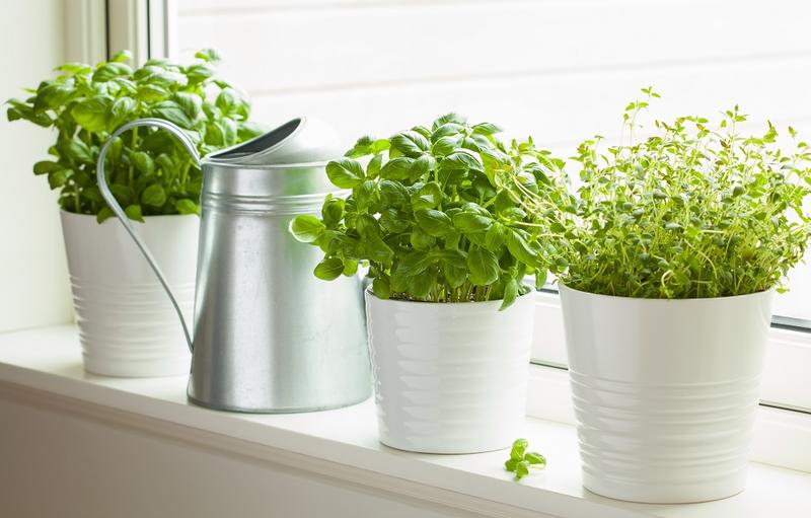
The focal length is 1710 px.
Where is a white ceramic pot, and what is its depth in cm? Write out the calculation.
Position in the image: (665, 391)
Opposite edges: (663, 501), (665, 300)
Size in the image = √((665 − 663)² + (501 − 300)²) = 201 px
Actual size ≈ 12.8 cm
Depth = focal length × actual size ÷ size in the image = 1710 × 12.8 ÷ 201 = 108.9 cm
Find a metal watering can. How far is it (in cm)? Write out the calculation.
Position in the image: (266, 280)
Opposite edges: (235, 146), (294, 410)
Size in the image = √((294 − 235)² + (410 − 146)²) = 271 px
Actual size ≈ 20.5 cm
Depth = focal length × actual size ÷ size in the image = 1710 × 20.5 ÷ 271 = 129.4 cm
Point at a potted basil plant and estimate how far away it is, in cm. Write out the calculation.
Position in the image: (440, 278)
Opposite edges: (425, 129), (458, 451)
Size in the image = √((458 − 425)² + (451 − 129)²) = 324 px
Actual size ≈ 22.5 cm
Depth = focal length × actual size ÷ size in the image = 1710 × 22.5 ÷ 324 = 118.8 cm
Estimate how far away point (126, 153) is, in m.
1.412
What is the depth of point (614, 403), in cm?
109.4
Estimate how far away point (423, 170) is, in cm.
115.6
